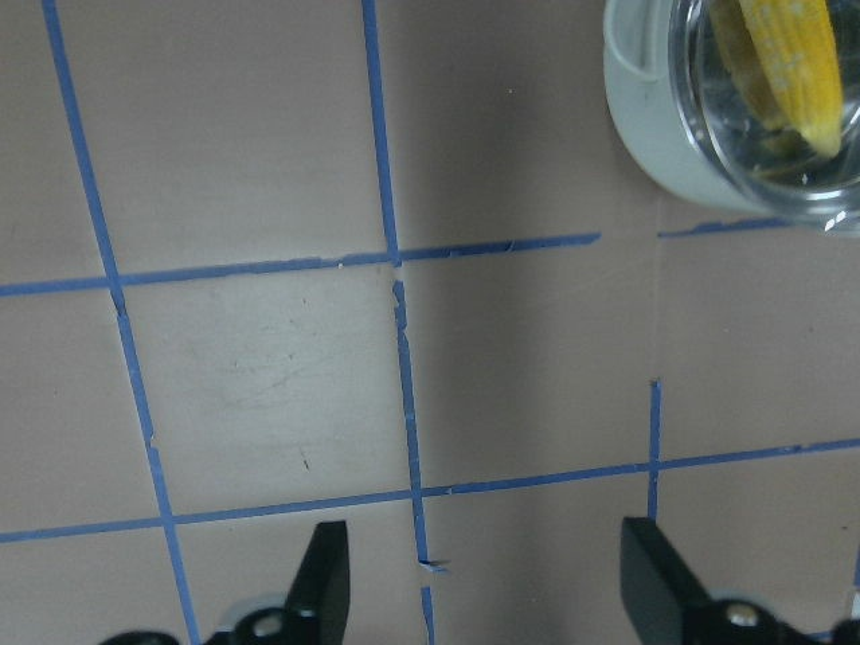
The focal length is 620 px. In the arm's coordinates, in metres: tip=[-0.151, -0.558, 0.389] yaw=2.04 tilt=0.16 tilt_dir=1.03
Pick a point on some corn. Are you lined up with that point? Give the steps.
Corn: pixel (789, 30)
Going straight down, the gripper lands at: (409, 277)
Offset right in the image ≈ 0.263 m
Offset up in the image ≈ 0.181 m
Image right, in the arm's axes = (cos(yaw), sin(yaw)) = (cos(2.04), sin(2.04)) = (-0.452, 0.892)
Image up, in the arm's axes = (-sin(yaw), cos(yaw)) = (-0.892, -0.452)
Move = offset right × image right + offset up × image up = 0.263 × (-0.452, 0.892) + 0.181 × (-0.892, -0.452) = (-0.280, 0.153) m
New position = tip + move = (-0.151, -0.558) + (-0.280, 0.153) = (-0.431, -0.405) m
Distance to move = √((-0.280)² + 0.153²) = 0.319 m
Lined up (within 0.02 m)? 0.319 ≥ 0.02, so no
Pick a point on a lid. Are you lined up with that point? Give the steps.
Lid: pixel (766, 70)
Going straight down, the gripper lands at: (409, 277)
Offset right in the image ≈ 0.263 m
Offset up in the image ≈ 0.157 m
Image right, in the arm's axes = (cos(yaw), sin(yaw)) = (cos(2.04), sin(2.04)) = (-0.452, 0.892)
Image up, in the arm's axes = (-sin(yaw), cos(yaw)) = (-0.892, -0.452)
Move = offset right × image right + offset up × image up = 0.263 × (-0.452, 0.892) + 0.157 × (-0.892, -0.452) = (-0.259, 0.164) m
New position = tip + move = (-0.151, -0.558) + (-0.259, 0.164) = (-0.410, -0.394) m
Distance to move = √((-0.259)² + 0.164²) = 0.307 m
Lined up (within 0.02 m)? 0.307 ≥ 0.02, so no
